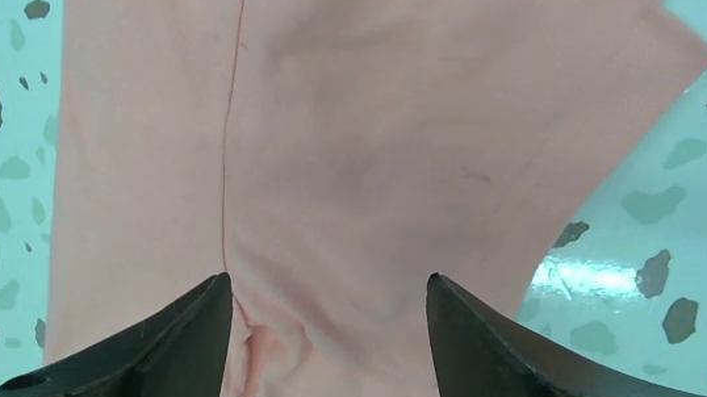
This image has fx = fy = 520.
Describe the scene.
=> A large piece of pinkish-peach fabric with a seam running down it lies over a glossy mint-green surface with speckled patches. Two dark gripper fingers reach in from the bottom of the view, and the fabric is bunched up near the left one.
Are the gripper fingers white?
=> No, they are black or dark grey.
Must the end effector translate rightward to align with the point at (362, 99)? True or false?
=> True
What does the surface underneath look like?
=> It is a shiny, pale mint-green surface with a pattern of irregular grey and darker green spots.
